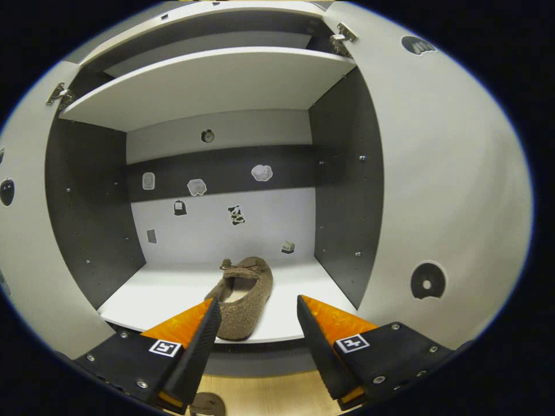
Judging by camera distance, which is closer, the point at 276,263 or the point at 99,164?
the point at 99,164

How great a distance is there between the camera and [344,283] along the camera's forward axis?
32.5 cm

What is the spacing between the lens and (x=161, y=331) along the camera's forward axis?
0.079m

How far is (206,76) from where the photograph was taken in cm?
21.6

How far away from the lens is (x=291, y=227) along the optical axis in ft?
1.845

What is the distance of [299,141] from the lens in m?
0.503

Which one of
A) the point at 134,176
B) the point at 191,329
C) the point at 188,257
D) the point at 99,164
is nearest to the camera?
the point at 191,329

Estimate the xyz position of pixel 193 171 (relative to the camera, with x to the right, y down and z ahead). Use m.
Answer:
(-0.225, -0.116, 0.458)

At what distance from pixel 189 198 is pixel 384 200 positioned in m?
0.465

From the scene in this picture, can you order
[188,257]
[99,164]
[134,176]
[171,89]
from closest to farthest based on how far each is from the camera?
[171,89] < [99,164] < [134,176] < [188,257]

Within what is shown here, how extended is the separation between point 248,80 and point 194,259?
56.1cm

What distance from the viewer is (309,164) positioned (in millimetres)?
526

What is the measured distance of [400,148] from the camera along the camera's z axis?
0.494ft

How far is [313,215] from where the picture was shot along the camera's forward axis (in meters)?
0.565

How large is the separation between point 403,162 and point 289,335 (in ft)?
1.063

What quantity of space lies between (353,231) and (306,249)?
0.313 metres

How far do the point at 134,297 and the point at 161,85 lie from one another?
51.6 centimetres

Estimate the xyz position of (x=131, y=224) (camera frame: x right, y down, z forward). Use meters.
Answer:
(-0.437, 0.055, 0.429)

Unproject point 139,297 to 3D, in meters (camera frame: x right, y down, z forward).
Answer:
(-0.322, 0.244, 0.299)

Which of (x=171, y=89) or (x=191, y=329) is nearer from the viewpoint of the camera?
(x=191, y=329)

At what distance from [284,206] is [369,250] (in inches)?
13.07

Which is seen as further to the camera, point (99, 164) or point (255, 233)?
point (255, 233)

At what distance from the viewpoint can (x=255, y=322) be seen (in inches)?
9.78
